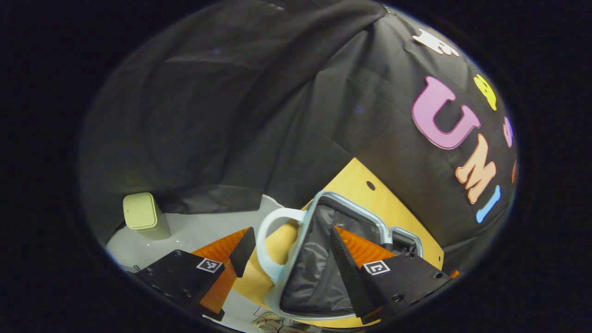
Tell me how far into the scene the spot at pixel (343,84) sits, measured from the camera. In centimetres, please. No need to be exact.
56 centimetres
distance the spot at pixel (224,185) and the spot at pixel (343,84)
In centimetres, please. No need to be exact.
92 centimetres
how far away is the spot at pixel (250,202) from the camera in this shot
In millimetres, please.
1036 millimetres
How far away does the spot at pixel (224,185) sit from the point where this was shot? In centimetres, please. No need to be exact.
85 centimetres
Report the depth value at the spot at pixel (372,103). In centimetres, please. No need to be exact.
54 centimetres
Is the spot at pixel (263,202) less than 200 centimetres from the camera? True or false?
true
